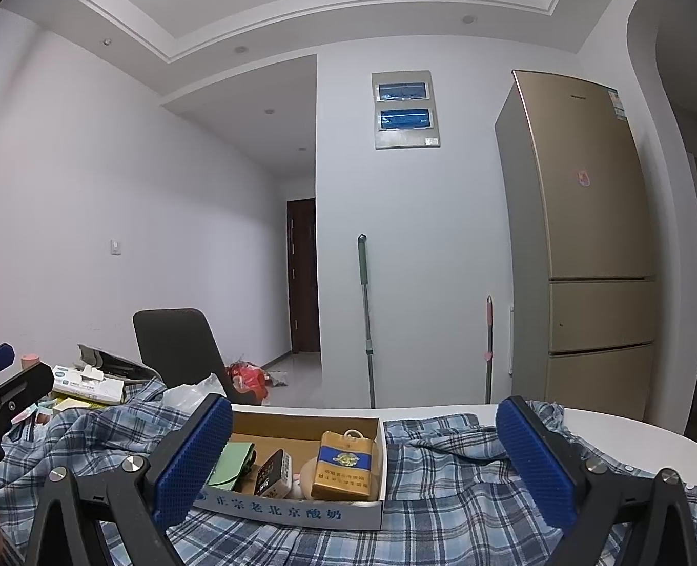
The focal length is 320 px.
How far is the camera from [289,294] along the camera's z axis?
4369 millimetres

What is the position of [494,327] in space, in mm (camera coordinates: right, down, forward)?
(688, 203, 1367)

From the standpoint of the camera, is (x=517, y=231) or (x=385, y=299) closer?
(x=517, y=231)

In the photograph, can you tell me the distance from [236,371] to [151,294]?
3.083ft

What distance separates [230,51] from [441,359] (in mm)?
2204

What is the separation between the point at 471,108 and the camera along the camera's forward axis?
1.39m

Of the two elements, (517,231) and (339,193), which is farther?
(339,193)

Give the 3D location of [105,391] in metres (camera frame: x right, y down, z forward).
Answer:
(-0.464, 0.193, 0.437)

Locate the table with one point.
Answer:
(644, 438)

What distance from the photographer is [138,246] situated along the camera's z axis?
5.778ft

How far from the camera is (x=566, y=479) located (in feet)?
0.18

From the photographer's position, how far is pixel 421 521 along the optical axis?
9.07 inches

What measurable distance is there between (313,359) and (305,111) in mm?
2910

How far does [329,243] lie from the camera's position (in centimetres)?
153.7

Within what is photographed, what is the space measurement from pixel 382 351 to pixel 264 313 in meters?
2.46

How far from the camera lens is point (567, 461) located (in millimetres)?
61

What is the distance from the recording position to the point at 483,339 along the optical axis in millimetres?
1374
